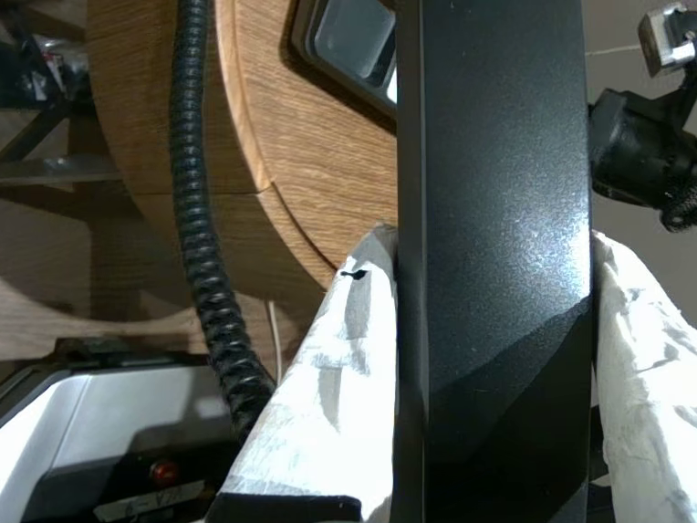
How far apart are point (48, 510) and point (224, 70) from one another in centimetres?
52.1

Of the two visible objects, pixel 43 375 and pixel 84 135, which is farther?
pixel 84 135

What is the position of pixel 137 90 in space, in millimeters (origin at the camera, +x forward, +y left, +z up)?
(397, 130, 107)

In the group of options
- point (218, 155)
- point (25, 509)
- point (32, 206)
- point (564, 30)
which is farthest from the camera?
point (32, 206)

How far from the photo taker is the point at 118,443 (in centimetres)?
68.0

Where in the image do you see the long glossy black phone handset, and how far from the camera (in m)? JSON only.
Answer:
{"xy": [488, 171], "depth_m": 0.094}

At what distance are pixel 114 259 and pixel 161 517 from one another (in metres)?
0.410

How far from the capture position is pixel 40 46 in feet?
2.783

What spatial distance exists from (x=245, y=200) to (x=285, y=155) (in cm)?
3.9

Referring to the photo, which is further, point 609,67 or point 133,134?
point 609,67

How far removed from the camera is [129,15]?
0.382m

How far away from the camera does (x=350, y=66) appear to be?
1.258 ft

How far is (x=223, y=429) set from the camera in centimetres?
77.3

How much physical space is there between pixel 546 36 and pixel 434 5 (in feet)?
0.064

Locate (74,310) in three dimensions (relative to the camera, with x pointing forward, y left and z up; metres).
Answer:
(0.906, 0.386, -0.072)

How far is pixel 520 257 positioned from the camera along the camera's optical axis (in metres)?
0.092

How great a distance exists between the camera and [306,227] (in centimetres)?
39.8

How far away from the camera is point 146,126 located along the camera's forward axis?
0.409m
